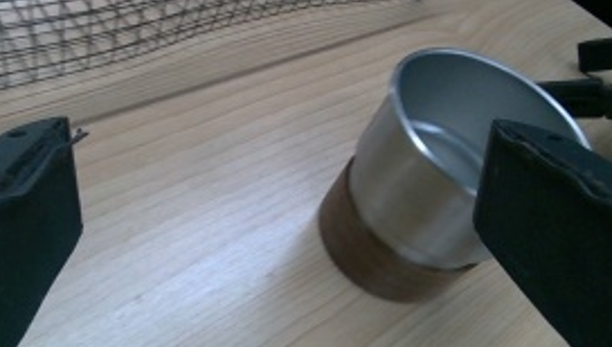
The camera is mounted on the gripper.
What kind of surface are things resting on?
A light wooden surface
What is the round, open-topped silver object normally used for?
Holding drinks
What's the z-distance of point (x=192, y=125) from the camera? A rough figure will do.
Roughly 0.25 m.
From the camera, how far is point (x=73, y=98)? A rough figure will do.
Maybe 0.23 m.
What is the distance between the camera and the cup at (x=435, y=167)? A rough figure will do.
Around 0.16 m.
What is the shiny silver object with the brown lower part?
A metal cup
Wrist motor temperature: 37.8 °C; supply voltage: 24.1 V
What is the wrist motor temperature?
The wrist motor temperature is 37.8 °C.
